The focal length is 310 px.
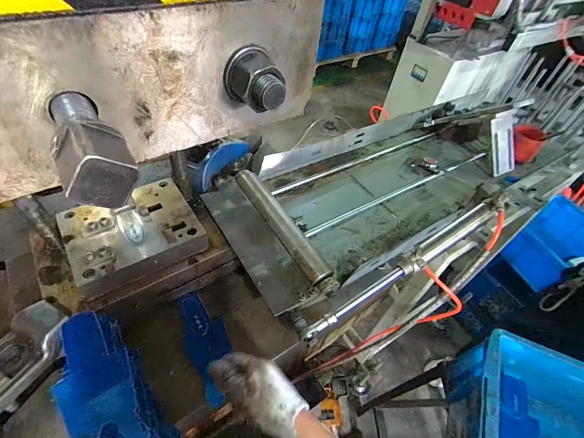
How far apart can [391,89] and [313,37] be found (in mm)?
1682

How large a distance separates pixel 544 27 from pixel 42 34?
5.516ft

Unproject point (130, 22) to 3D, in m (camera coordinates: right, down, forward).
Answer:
(-0.096, -0.115, 0.185)

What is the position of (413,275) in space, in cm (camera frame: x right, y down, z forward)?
(29.4, 13.9, 75.5)

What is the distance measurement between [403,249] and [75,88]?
565 millimetres

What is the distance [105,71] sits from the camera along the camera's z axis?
0.636 feet

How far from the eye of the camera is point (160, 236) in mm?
499

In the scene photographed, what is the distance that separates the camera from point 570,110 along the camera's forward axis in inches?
59.62

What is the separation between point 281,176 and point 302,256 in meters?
0.258

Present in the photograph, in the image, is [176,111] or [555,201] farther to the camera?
[555,201]

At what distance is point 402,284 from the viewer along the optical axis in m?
0.798

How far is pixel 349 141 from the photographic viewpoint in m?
0.801

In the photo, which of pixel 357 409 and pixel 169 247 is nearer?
pixel 169 247

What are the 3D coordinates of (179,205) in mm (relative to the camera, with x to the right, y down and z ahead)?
(-202, -22, 550)

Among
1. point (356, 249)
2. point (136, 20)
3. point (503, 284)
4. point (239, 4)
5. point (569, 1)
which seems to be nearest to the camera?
point (136, 20)

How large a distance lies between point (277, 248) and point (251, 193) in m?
0.141

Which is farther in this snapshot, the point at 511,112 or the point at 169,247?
the point at 511,112

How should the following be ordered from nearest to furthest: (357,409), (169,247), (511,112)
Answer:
(169,247) < (511,112) < (357,409)

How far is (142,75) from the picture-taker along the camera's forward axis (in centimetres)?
20.7

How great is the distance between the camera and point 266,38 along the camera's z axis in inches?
9.53

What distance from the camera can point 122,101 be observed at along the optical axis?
211 mm

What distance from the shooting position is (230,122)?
274 millimetres

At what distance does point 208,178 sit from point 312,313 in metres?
0.332
